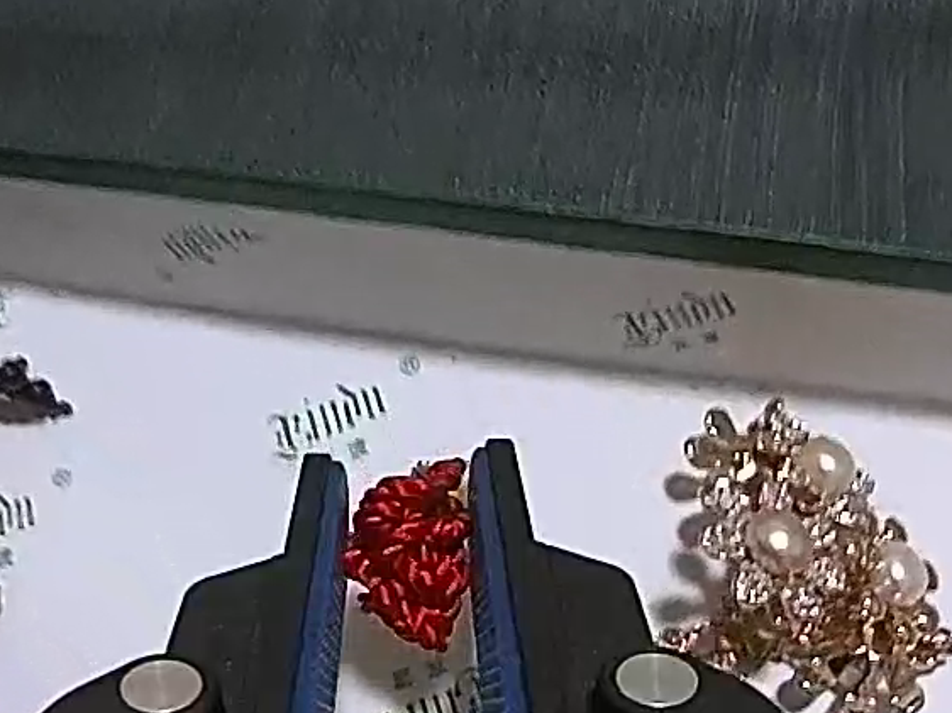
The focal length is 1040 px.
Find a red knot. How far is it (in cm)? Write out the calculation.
Position in the image: (405, 546)
Edges: (405, 642), (410, 467)
Size in the image = √((410 - 405)² + (642 - 467)²) = 175 px
Real size ≈ 2.2 cm
Distance = focal length × real size / size in the image = 1040 × 2.2 / 175 = 13.1 cm
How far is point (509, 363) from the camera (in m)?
0.163
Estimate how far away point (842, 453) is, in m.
0.137
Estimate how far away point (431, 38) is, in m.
0.232
